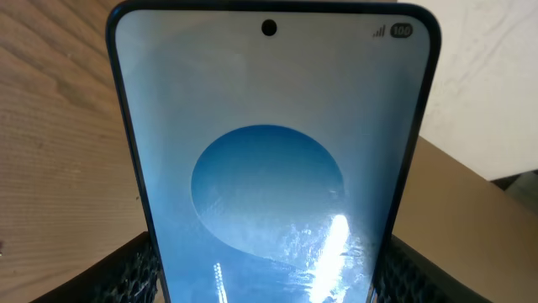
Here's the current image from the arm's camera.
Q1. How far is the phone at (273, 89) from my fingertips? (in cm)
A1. 5.7 centimeters

